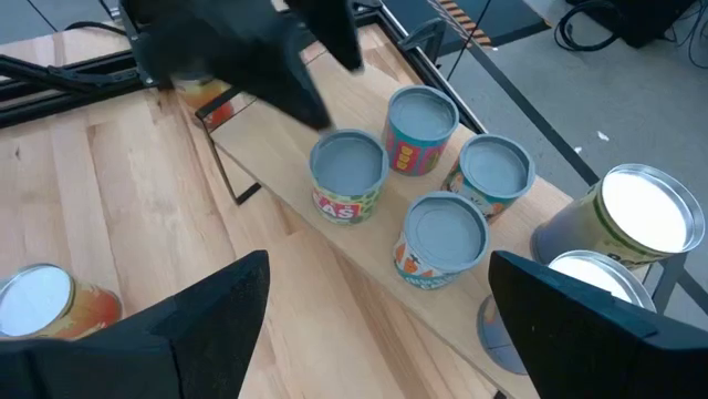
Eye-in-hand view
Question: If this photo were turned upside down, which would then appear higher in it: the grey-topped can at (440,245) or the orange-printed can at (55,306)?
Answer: the orange-printed can

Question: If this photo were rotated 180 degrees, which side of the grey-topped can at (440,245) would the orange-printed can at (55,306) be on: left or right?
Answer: right

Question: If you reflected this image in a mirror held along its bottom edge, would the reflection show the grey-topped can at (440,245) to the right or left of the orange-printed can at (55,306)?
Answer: right

